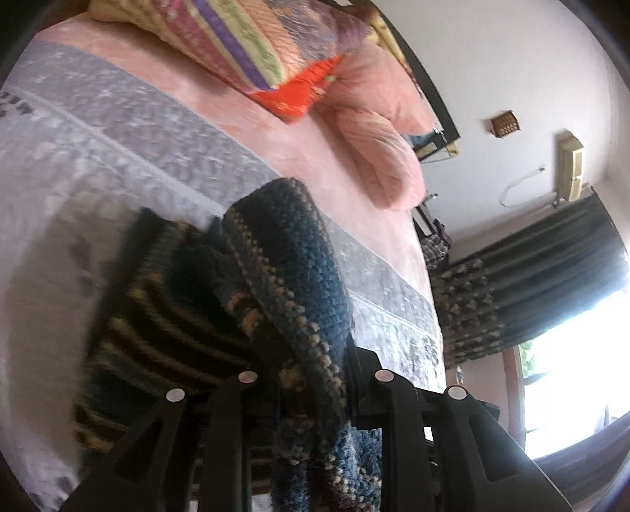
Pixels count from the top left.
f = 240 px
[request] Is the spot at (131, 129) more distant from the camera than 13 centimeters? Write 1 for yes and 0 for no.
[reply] 1
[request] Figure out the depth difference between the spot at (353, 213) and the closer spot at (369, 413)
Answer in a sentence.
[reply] It's 53.7 centimeters farther away.
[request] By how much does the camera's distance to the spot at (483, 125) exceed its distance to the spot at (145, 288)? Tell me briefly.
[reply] Looks like 109.4 centimeters.
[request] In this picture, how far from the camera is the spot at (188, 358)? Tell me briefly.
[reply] Depth: 17.7 centimeters.
